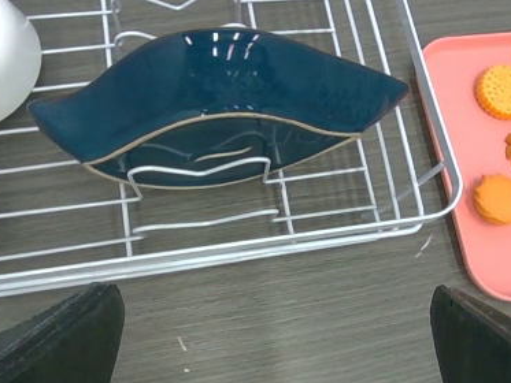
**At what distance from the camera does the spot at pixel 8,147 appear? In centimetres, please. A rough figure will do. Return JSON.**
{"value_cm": 39}

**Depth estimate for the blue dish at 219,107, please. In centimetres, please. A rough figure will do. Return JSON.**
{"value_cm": 27}

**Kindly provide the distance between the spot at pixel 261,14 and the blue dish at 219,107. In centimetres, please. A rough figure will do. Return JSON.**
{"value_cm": 21}

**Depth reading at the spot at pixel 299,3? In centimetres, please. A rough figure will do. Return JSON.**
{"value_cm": 45}

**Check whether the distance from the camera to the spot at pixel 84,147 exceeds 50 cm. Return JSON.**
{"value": false}

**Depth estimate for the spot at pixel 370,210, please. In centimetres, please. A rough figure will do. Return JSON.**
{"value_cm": 39}

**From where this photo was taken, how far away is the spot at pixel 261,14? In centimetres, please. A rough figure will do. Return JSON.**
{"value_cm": 45}

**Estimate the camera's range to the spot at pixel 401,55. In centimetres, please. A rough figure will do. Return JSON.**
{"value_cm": 45}

